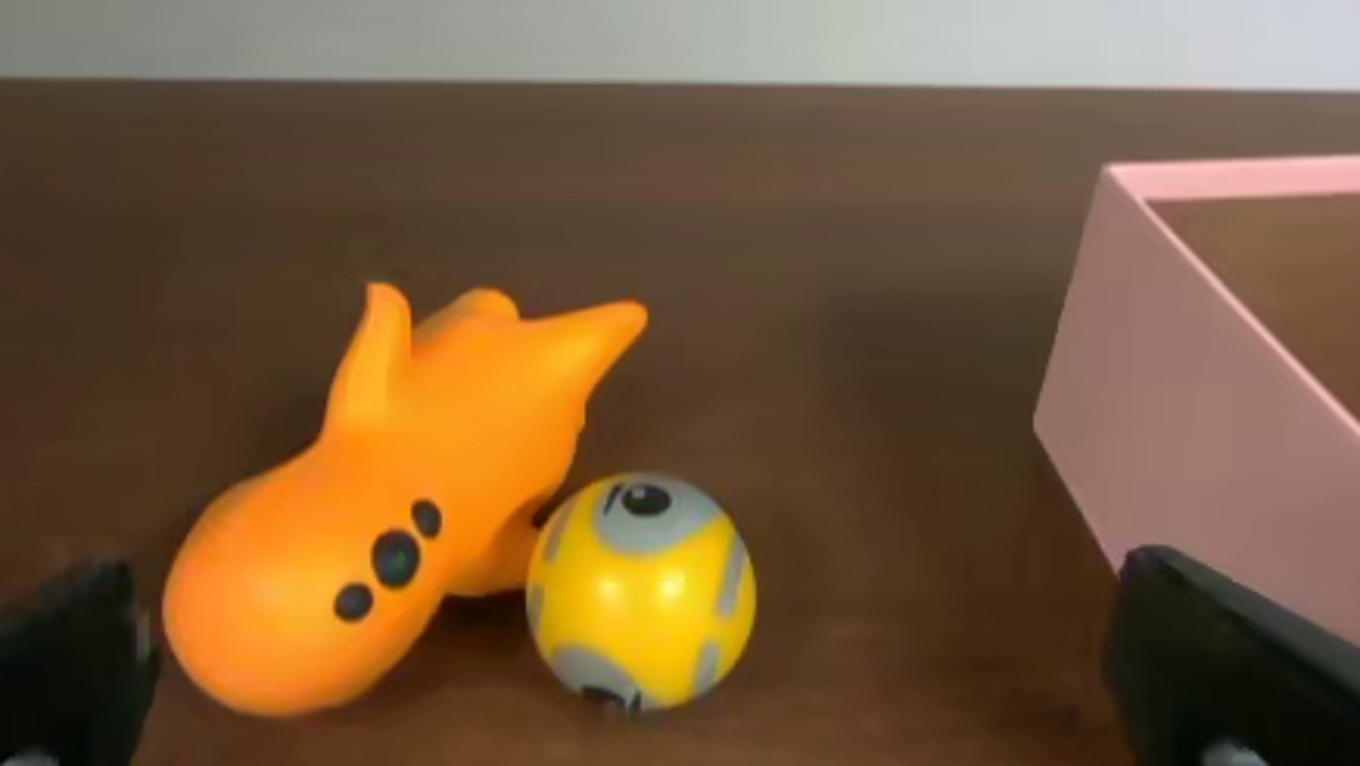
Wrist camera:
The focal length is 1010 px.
Prompt: To bring the yellow ball horizontally closer to the orange toy, is moving it rightward in the image the wrong way?
Response: yes

Prompt: Swinging the camera to the left, is the orange toy lost from view later or earlier than the middle of the current shot?
Response: later

